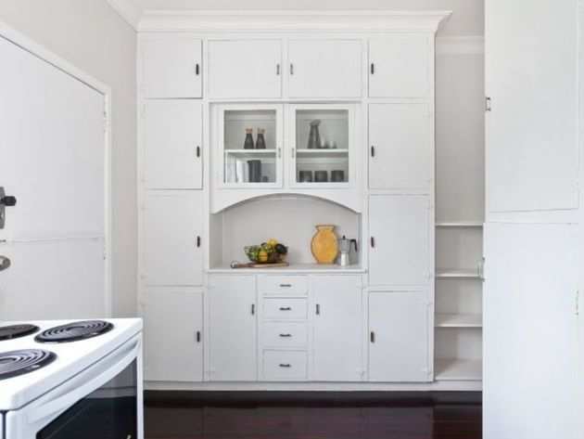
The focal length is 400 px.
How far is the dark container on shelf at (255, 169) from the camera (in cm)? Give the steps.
Opposite edges: (254, 159), (255, 182)
Physical span ≈ 17.6 cm
Span in pixels = √((255 - 254)² + (182 - 159)²) = 23 px
Depth = focal length × physical span / span in pixels = 400 × 17.6 / 23 = 306.1 cm
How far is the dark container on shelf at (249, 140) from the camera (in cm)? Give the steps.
Opposite edges: (249, 128), (249, 149)
Physical span ≈ 16.4 cm
Span in pixels = 149 - 128 = 21 px
Depth = focal length × physical span / span in pixels = 400 × 16.4 / 21 = 312.4 cm
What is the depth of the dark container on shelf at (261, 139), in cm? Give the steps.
Opposite edges: (260, 128), (260, 149)
Physical span ≈ 15.9 cm
Span in pixels = 149 - 128 = 21 px
Depth = focal length × physical span / span in pixels = 400 × 15.9 / 21 = 302.9 cm
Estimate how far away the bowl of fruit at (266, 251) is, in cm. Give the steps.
Opposite edges: (244, 252), (287, 250)
Physical span ≈ 34.5 cm
Span in pixels = √((287 - 244)² + (252 - 250)²) = 43 px
Depth = focal length × physical span / span in pixels = 400 × 34.5 / 43 = 320.9 cm
